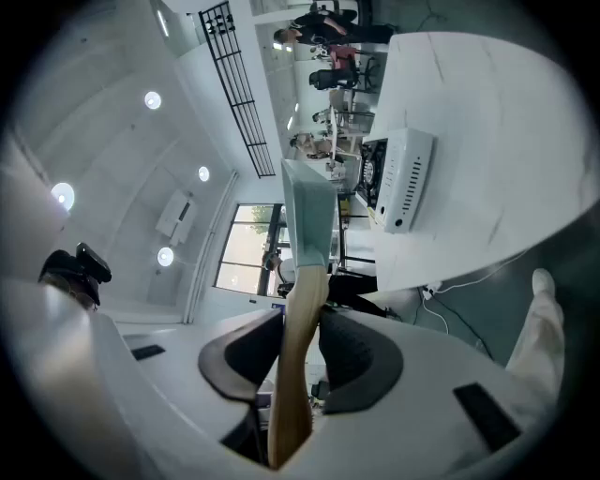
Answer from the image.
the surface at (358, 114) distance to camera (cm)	215.3
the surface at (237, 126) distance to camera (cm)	369.6
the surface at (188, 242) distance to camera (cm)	411.6
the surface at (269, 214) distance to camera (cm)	546.7
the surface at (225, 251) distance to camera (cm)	497.6
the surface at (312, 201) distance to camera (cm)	9.6
